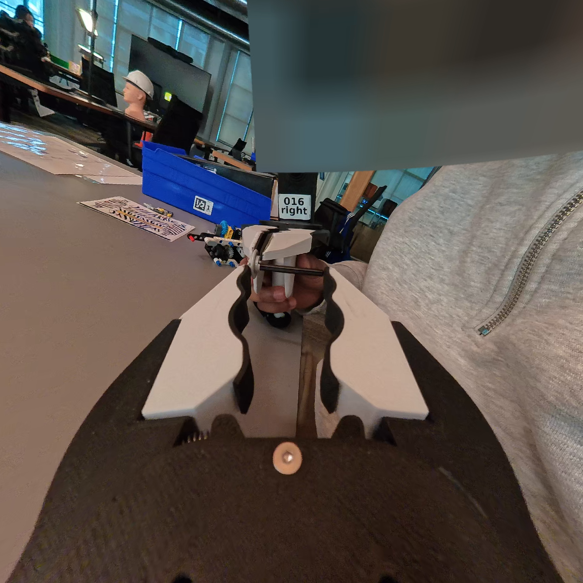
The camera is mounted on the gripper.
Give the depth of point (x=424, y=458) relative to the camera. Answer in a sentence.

The distance from the camera to point (x=424, y=458) is 5.4 centimeters.

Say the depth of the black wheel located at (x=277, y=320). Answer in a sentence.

From the lens, the black wheel located at (x=277, y=320) is about 30.0 centimeters away.

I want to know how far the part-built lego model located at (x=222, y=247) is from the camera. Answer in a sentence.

The part-built lego model located at (x=222, y=247) is at a depth of 39.1 centimeters.

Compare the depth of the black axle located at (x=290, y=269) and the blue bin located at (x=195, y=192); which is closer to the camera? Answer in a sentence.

Out of the black axle located at (x=290, y=269) and the blue bin located at (x=195, y=192), closest to the camera is the black axle.

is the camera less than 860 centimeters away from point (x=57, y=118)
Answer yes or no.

Yes

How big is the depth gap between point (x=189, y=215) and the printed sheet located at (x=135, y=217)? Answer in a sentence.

Compared with the printed sheet located at (x=135, y=217), point (x=189, y=215) is farther from the lens by 12.9 centimeters.

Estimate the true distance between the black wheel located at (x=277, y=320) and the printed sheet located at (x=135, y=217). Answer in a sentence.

The black wheel located at (x=277, y=320) and the printed sheet located at (x=135, y=217) are 31.3 centimeters apart.

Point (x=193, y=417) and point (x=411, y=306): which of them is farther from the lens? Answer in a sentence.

Of point (x=193, y=417) and point (x=411, y=306), the more remote from the camera is point (x=411, y=306).

